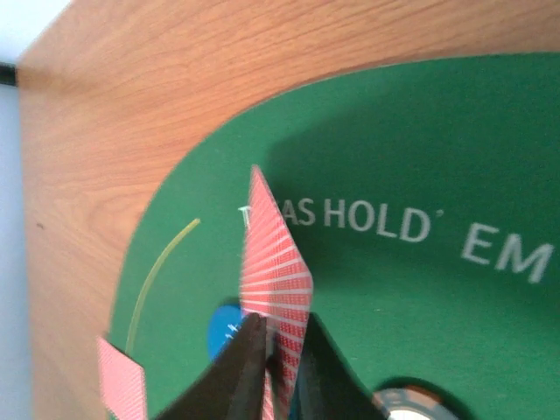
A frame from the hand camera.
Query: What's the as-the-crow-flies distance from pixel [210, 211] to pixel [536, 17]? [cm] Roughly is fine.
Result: 15
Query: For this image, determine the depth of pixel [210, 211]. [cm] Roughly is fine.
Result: 18
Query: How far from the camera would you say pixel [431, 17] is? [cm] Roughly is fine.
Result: 10
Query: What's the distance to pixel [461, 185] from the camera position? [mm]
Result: 94
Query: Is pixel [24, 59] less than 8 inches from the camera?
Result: No.
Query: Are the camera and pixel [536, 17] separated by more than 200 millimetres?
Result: No.
